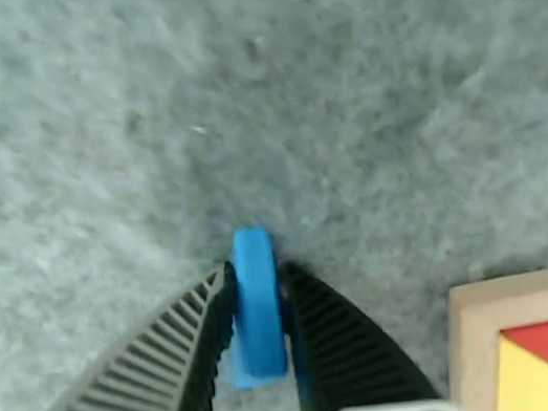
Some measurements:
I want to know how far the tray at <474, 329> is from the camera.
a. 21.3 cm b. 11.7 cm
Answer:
b. 11.7 cm
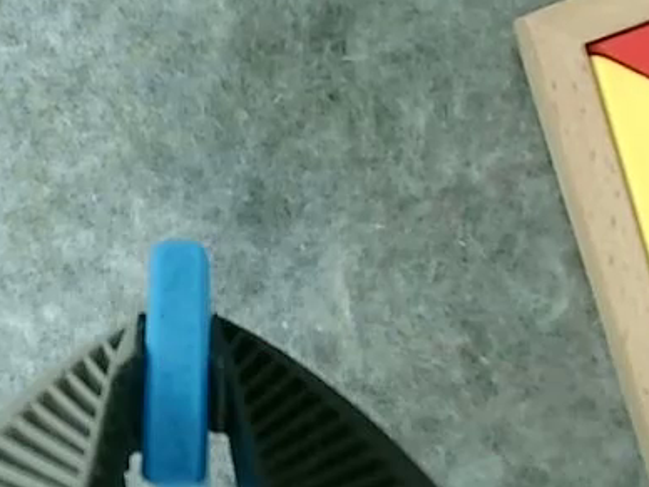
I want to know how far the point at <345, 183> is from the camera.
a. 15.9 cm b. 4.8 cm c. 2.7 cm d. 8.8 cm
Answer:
a. 15.9 cm
